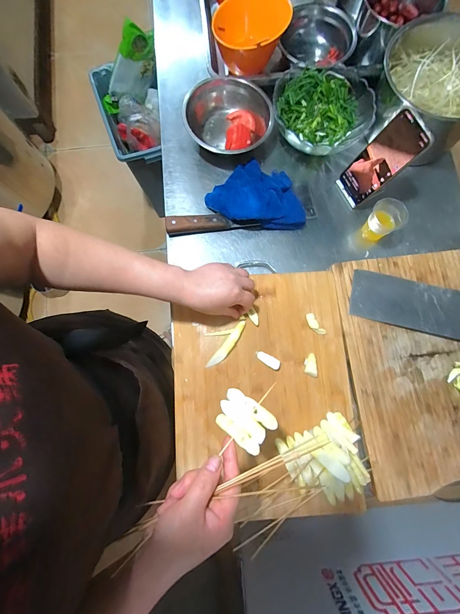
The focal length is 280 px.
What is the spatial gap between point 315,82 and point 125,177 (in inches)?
43.56

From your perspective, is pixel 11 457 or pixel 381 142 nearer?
pixel 11 457

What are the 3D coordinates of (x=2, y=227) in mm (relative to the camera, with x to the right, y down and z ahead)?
(-234, -82, 290)

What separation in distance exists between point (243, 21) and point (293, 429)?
775mm

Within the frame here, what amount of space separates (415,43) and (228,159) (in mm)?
412

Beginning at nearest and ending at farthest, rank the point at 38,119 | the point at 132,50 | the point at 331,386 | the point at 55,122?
1. the point at 331,386
2. the point at 132,50
3. the point at 38,119
4. the point at 55,122

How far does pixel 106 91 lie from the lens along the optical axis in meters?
1.046

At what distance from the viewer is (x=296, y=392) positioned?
47.5 centimetres

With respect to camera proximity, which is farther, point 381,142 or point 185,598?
point 185,598

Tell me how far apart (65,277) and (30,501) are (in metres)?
0.235

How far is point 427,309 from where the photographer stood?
50.6 cm

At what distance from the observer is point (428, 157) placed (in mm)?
594

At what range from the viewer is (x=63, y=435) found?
0.714ft

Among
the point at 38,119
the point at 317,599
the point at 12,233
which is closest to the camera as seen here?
the point at 12,233

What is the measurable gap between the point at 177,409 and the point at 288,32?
0.822m

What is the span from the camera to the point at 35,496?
0.605 feet

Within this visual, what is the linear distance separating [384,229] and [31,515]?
599mm

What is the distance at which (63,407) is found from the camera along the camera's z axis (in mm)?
227

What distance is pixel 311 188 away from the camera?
59.5 centimetres

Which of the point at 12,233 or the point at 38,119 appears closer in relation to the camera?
the point at 12,233

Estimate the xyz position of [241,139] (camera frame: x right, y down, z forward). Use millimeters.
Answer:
(23, -336, 567)

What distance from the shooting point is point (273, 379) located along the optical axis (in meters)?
0.476

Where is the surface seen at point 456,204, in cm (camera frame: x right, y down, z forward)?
(46.8, -21.2, 58.3)
